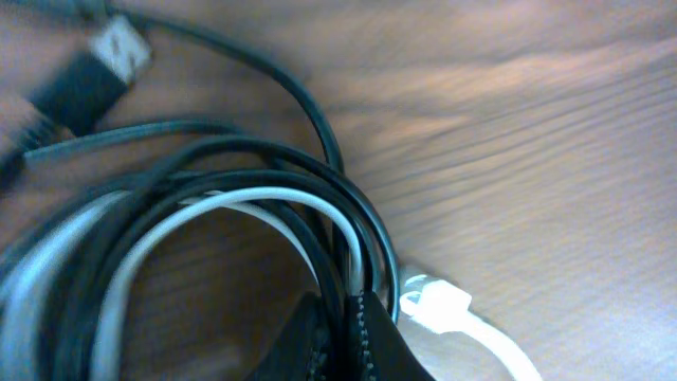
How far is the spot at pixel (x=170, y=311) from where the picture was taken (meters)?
It's about 0.102 m away.
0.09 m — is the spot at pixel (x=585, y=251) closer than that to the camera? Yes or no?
No.
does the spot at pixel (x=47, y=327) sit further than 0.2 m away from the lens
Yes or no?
No.
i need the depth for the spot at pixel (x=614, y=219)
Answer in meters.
Roughly 0.147 m.
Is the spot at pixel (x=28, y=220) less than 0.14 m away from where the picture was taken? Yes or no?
Yes.
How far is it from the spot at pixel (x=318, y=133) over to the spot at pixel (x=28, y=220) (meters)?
About 0.088 m.
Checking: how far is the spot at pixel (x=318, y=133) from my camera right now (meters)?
The spot at pixel (x=318, y=133) sits about 0.115 m away.
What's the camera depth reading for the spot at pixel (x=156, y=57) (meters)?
Looks like 0.108 m.
